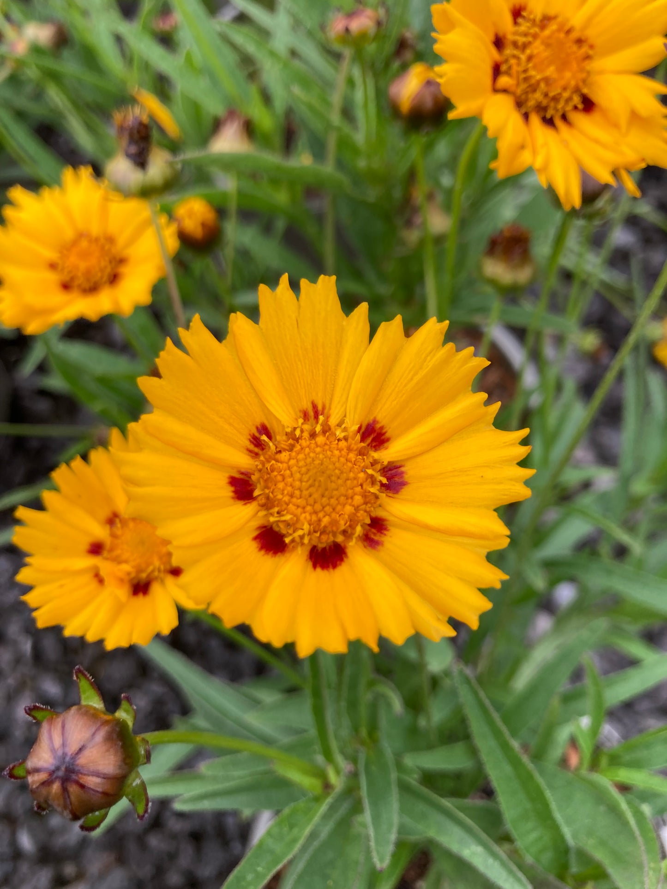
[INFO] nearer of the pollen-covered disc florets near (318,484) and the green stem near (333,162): The pollen-covered disc florets
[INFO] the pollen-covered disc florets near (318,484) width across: 2 centimeters
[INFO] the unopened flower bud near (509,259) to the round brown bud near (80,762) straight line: 11 centimeters
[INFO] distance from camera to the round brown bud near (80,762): 13 centimeters
